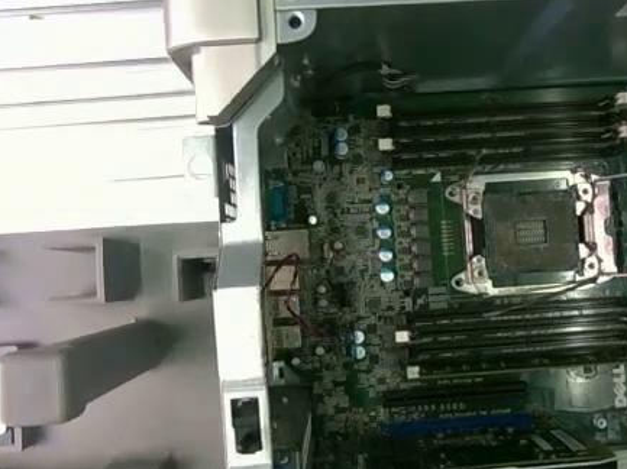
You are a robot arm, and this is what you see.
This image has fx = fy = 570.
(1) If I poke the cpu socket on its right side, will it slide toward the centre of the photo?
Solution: yes
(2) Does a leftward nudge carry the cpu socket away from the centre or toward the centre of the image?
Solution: toward the centre
